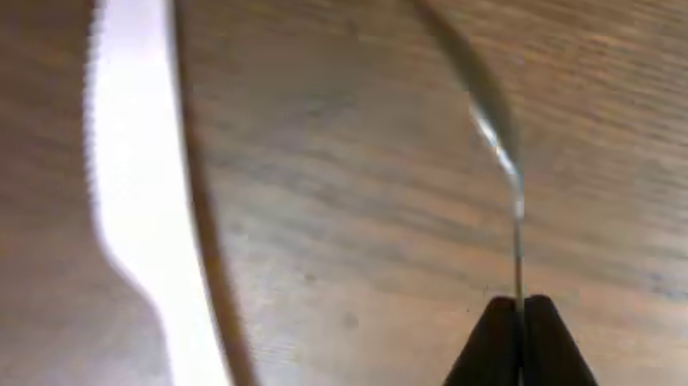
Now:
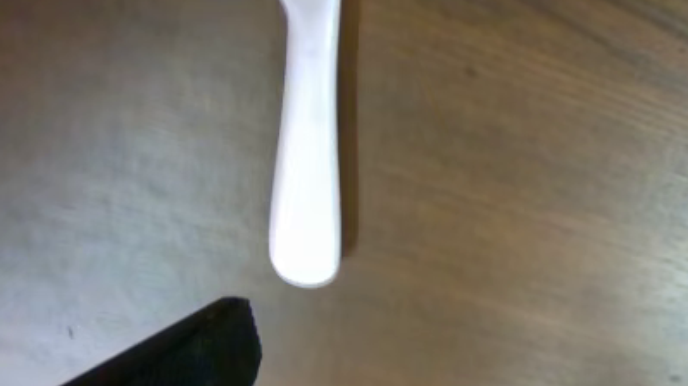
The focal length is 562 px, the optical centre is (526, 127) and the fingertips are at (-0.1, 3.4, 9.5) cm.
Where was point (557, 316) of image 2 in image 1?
out of view
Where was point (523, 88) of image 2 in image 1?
[401, 330]
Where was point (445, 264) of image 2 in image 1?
out of view
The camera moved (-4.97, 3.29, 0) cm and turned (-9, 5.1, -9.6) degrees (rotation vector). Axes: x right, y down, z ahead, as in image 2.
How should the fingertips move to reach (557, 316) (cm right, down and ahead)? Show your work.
Match in image 1: out of view, so can't triangulate
Depth by eye ≈ 19.6 cm
Right of the camera = (x − centre x) × depth ÷ focal length = (557 − 526) × 19.6 ÷ 562 = 1.1 cm
Down from the camera = (y − centre y) × depth ÷ focal length = (316 − 127) × 19.6 ÷ 562 = 6.6 cm
From the fingertips = (right, down, depth) − fingertips = (1.1, 6.6, 19.6) − (-0.1, 3.4, 9.5) = (1.2, 3.2, 10.1) cm
Between the fingers? no
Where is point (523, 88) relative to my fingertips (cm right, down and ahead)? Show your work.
Match in image 1: (401, 330)
Lens distortion: small
Corrected for the turn = (401, 330) rotated by (9, -5.1, 9.6) degrees = (329, 212)
Parallax in x = 329 − 523 = -194 px
Pixels from centre = 329 − 526 = -197 px
Depth = (focal length × move right − pixels from centre × move ahead) ÷ parallax = (562 × (-4.97) − (-197) × 0) ÷ (-194) = (-2793.14 − 0) ÷ (-194) = -2793.14 ÷ (-194) = 14.4 cm
Right of the camera = (x − centre x) × depth ÷ focal length = (523 − 526) × 14.4 ÷ 562 = -0.1 cm
Down from the camera = (y − centre y) × depth ÷ focal length = (88 − 127) × 14.4 ÷ 562 = -1.0 cm
From the fingertips = (right, down, depth) − fingertips = (-0.1, -1.0, 14.4) − (-0.1, 3.4, 9.5) = (0.0, -4.4, 4.9) cm
Between the fingers? no
